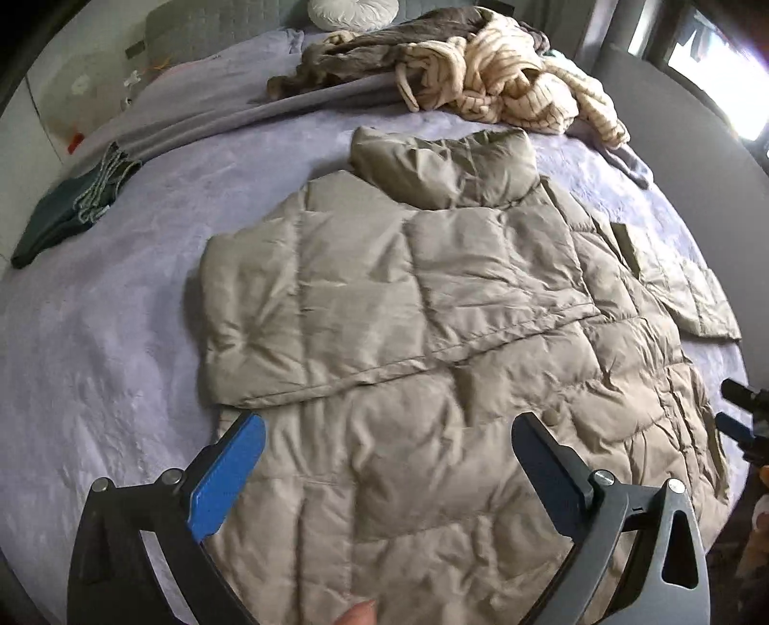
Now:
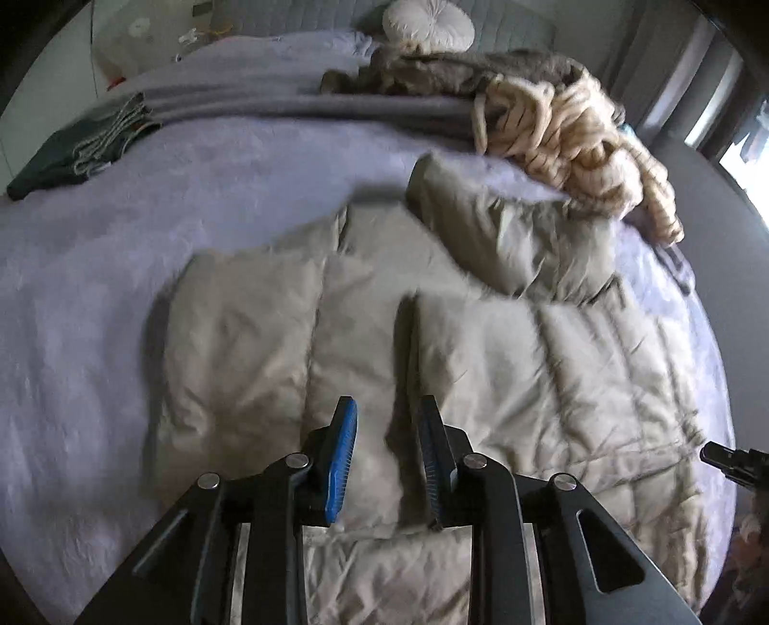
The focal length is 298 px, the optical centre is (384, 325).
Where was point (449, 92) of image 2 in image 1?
[373, 69]
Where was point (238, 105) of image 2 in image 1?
[203, 129]
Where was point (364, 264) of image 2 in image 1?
[324, 213]
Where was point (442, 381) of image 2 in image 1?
[389, 271]
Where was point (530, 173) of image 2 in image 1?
[465, 115]
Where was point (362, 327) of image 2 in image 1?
[329, 251]
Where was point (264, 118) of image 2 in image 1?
[228, 133]
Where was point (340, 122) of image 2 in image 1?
[291, 119]
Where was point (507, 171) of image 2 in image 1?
[443, 119]
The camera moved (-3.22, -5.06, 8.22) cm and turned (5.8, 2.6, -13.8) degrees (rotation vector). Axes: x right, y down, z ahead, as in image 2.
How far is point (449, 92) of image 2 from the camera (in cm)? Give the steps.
Same point in image 1: (373, 69)
Lens distortion: too large to triangulate
Estimated depth ≈ 33.3 cm
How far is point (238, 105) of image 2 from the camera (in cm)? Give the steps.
Same point in image 1: (203, 129)
Lens distortion: too large to triangulate
Estimated depth ≈ 33.2 cm
